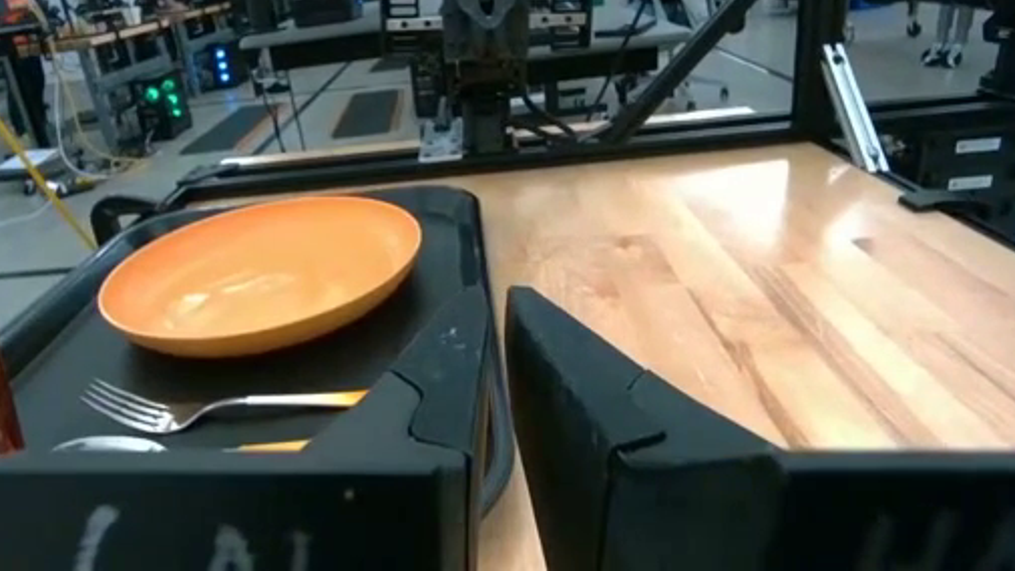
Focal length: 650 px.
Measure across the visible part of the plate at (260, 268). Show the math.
Actual span ~ 24.3 cm
Edges: (104, 317), (420, 238)
Apparent span = sqrt((420 - 104)**2 + (317 - 238)**2) = 326 px
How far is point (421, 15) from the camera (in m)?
0.583
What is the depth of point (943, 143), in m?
0.702
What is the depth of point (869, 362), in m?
0.368
